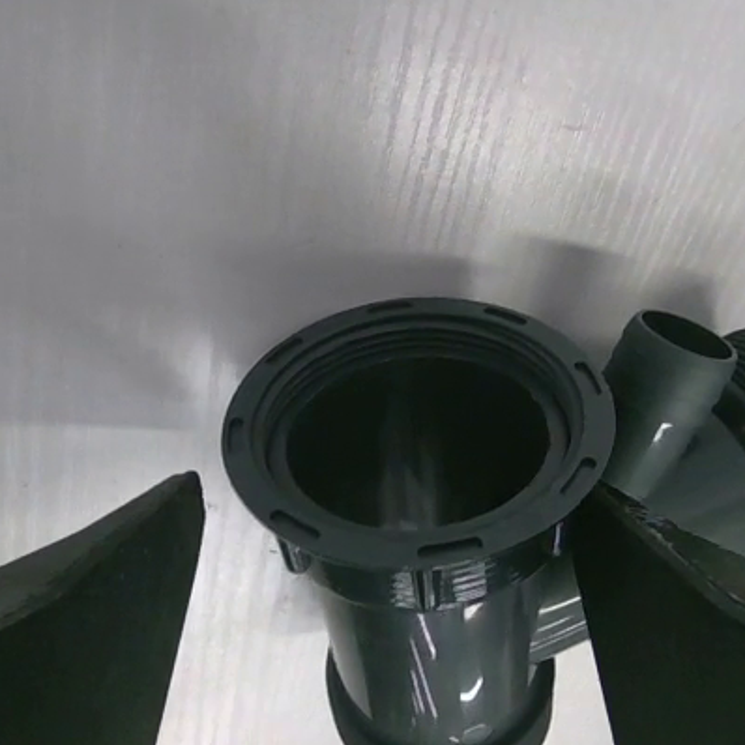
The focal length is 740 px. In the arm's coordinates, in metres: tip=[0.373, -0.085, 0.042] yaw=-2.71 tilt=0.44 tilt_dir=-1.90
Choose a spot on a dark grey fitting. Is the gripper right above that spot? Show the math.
Dark grey fitting: pixel (418, 444)
Spot straight below the gripper: (375, 491)
Gap right in the image ≈ 0.010 m
Gap up in the image ≈ 0.007 m
Image right, in the arm's axes = (cos(yaw), sin(yaw)) = (cos(-2.71), sin(-2.71)) = (-0.908, -0.418)
Image up, in the arm's axes = (-sin(yaw), cos(yaw)) = (0.418, -0.908)
Move = gap right · image right + gap up · image up = 0.010 · (-0.908, -0.418) + 0.007 · (0.418, -0.908) = (-0.006, -0.011) m
New position = tip + move = (0.373, -0.085) + (-0.006, -0.011) = (0.367, -0.096) m
Distance to move = √((-0.006)² + (-0.011)²) = 0.013 m
Lined up (within 0.02 m)? 0.013 < 0.02, so yes
